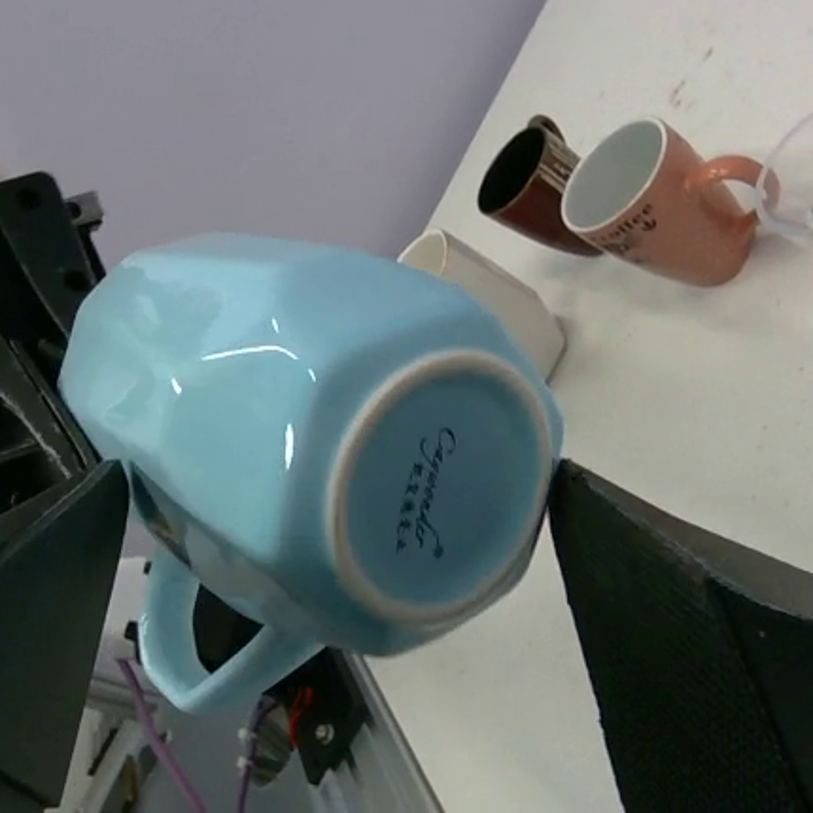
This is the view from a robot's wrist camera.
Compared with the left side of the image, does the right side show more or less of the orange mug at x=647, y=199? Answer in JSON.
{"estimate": "more"}

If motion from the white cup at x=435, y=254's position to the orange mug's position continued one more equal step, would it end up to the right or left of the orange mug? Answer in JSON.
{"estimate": "right"}

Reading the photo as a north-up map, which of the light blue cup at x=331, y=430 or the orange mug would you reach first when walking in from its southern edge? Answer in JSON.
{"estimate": "the light blue cup"}

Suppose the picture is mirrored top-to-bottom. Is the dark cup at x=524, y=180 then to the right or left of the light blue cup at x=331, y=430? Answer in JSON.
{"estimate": "right"}

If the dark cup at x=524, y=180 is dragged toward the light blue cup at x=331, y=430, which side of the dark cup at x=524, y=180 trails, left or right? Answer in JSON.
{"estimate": "right"}

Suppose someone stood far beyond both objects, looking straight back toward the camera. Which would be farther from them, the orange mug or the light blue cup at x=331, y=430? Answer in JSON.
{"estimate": "the light blue cup"}

